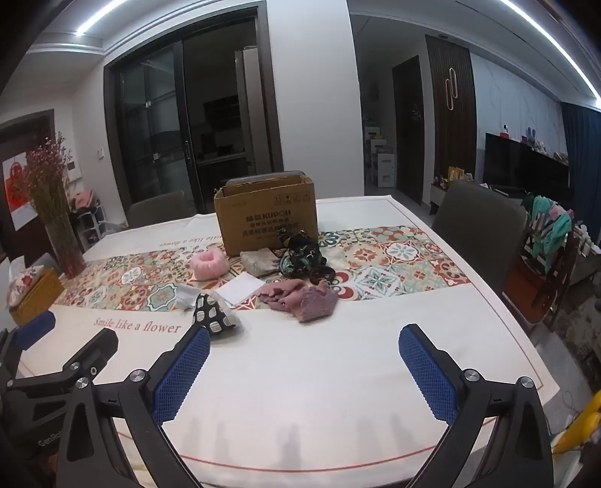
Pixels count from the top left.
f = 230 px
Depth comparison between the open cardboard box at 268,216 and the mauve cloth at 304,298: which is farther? the open cardboard box
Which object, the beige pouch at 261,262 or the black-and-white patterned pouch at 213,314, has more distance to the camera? the beige pouch
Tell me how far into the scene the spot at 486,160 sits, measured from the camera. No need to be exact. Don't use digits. two hundred four centimetres
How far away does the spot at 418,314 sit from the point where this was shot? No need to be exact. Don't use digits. thirty-four centimetres
